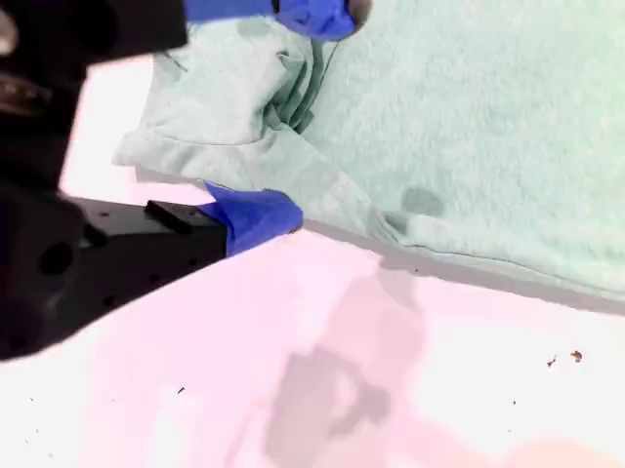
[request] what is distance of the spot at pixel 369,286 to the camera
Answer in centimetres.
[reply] about 16.2 cm
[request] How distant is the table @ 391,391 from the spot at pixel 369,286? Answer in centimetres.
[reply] about 4.1 cm
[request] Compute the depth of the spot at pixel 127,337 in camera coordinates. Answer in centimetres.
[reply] about 23.5 cm
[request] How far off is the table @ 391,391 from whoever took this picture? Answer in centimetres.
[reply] about 15.1 cm
